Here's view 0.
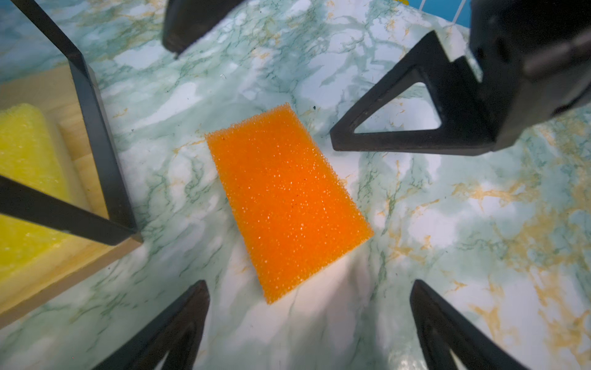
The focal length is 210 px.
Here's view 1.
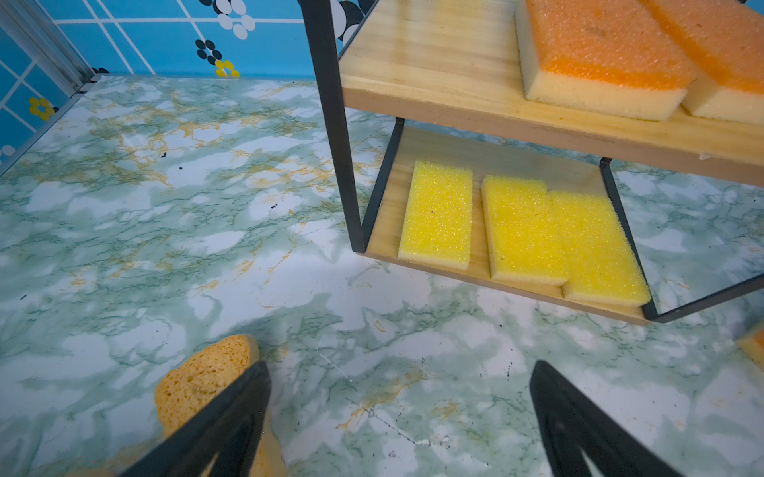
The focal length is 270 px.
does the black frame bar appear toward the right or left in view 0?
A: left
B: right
A
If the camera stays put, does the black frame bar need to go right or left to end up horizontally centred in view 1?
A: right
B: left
B
